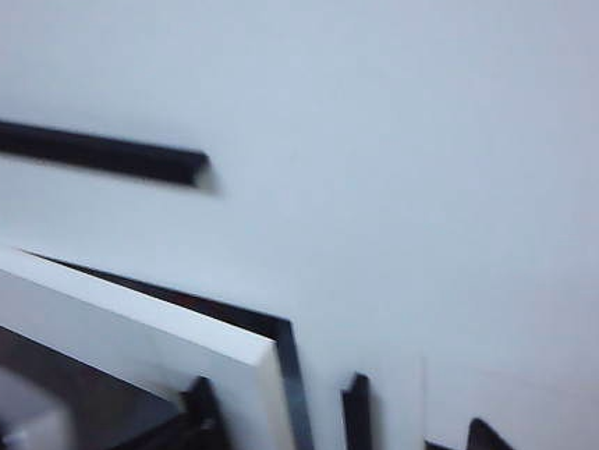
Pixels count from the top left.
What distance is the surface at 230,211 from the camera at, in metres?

0.288 metres

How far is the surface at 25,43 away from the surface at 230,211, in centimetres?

11.7 centimetres

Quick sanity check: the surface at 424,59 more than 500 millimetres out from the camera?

no

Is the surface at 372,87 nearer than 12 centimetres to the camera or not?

no

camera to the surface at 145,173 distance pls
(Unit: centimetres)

27.7 centimetres

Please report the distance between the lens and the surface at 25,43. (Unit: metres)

0.273 metres

